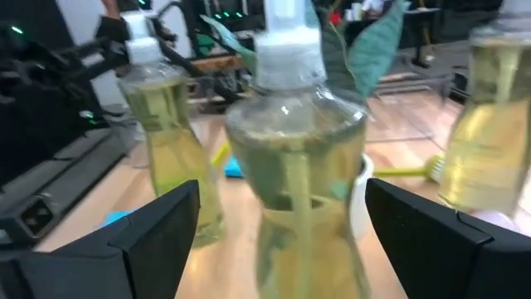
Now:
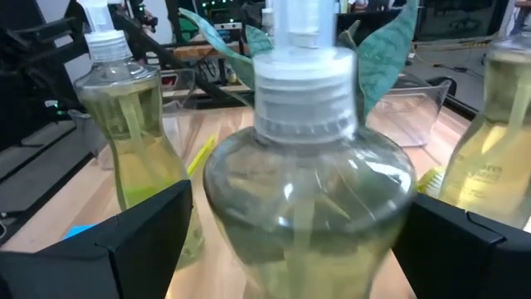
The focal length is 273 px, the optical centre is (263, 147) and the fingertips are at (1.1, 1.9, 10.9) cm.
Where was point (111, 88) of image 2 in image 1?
[147, 84]
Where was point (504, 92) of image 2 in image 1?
[488, 74]
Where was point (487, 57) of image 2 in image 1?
[469, 44]
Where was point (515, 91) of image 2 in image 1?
[498, 72]
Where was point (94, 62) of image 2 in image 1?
[133, 64]
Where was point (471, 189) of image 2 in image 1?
[468, 168]
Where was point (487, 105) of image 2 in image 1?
[474, 88]
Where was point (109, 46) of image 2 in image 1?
[146, 51]
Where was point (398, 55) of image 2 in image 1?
[388, 46]
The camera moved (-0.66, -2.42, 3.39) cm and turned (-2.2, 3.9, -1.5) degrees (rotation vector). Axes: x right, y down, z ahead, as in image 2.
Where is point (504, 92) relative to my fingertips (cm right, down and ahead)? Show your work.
Same point in image 1: (488, 74)
Lens distortion: small
Corrected for the turn = (488, 74) rotated by (2.2, -3.9, 1.5) degrees = (462, 72)
Parallax in x = 462 - 504 = -42 px
Pixels from centre = 462 - 263 = 199 px
Depth = (focal length * move right - pixels from centre * move ahead) / parallax = (273 * (-0.66) - 199 * 3.39) / (-42) = (-180.18 - 674.61) / (-42) = -854.79 / (-42) = 20.4 cm
Right of the camera ≈ 18.3 cm
Down from the camera ≈ -4.2 cm
From the fingertips = (right, down, depth) - fingertips = (18.3, -4.2, 20.4) - (1.1, 1.9, 10.9) = (17.2, -6.1, 9.5) cm
Is that point where the fingertips would close? no
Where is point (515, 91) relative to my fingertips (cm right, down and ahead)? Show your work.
Same point in image 1: (498, 72)
Lens distortion: small
Corrected for the turn = (498, 72) rotated by (2.2, -3.9, 1.5) degrees = (471, 71)
Parallax in x = 471 - 515 = -44 px
Pixels from centre = 471 - 263 = 208 px
Depth = (focal length * move right - pixels from centre * move ahead) / parallax = (273 * (-0.66) - 208 * 3.39) / (-44) = (-180.18 - 705.12) / (-44) = -885.3 / (-44) = 20.1 cm
Right of the camera ≈ 18.9 cm
Down from the camera ≈ -4.2 cm
From the fingertips = (right, down, depth) - fingertips = (18.9, -4.2, 20.1) - (1.1, 1.9, 10.9) = (17.8, -6.1, 9.2) cm
Is that point where the fingertips would close? no
